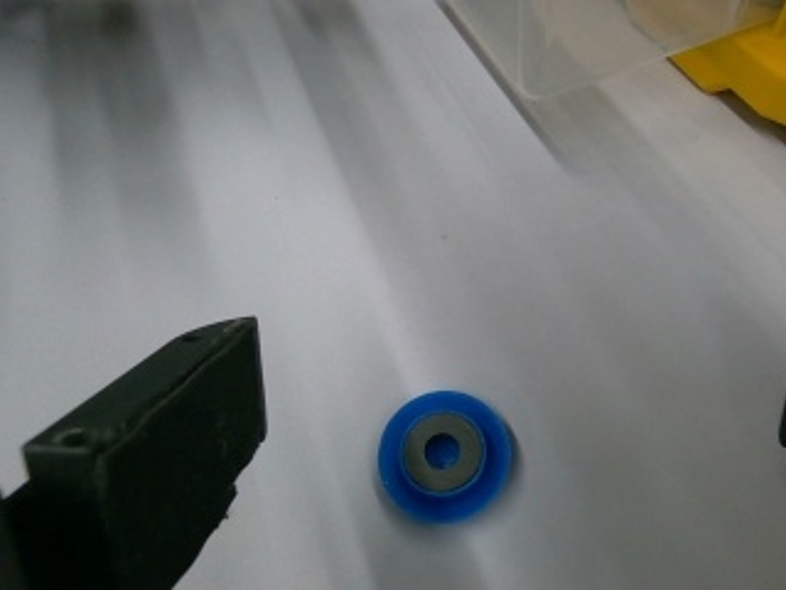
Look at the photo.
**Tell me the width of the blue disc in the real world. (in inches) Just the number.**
1.2

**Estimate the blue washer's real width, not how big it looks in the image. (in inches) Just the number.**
1.2

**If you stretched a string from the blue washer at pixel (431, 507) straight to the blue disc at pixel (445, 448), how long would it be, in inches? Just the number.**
0.5

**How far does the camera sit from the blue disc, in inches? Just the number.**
4.8

